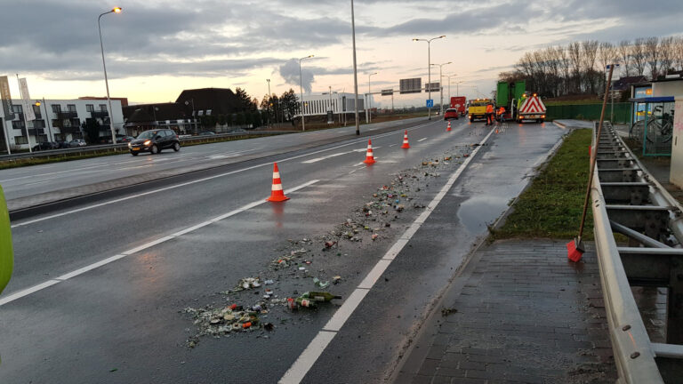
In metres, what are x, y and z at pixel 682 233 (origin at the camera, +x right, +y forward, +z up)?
(2.41, 3.36, -0.29)

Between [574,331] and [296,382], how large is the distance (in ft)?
7.48

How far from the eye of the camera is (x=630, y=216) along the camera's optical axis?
423 centimetres

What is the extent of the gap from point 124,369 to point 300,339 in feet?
4.60

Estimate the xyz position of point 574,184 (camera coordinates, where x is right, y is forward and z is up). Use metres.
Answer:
(5.15, 10.52, 0.17)

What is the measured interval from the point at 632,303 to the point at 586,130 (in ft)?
98.8

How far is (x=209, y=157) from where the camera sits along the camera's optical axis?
23.4 m

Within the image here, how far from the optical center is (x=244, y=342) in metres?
4.11

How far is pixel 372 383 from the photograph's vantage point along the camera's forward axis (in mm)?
3406

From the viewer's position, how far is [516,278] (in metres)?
5.11

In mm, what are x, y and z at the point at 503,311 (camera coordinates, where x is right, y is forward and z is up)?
(1470, 4305, -1083)

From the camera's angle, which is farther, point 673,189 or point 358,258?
point 673,189

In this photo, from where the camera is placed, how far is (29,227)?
29.6 ft

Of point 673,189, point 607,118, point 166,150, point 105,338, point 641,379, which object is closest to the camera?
point 641,379

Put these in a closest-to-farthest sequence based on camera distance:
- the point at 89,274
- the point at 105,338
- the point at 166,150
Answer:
1. the point at 105,338
2. the point at 89,274
3. the point at 166,150

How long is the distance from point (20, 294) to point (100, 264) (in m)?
1.12

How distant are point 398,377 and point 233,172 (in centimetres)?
1361

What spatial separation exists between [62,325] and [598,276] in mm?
5450

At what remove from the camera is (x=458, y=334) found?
12.8ft

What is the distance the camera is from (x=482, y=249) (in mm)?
6270

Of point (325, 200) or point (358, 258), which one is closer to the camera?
point (358, 258)

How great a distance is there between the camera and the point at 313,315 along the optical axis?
15.2 feet

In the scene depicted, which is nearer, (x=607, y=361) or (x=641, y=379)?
(x=641, y=379)
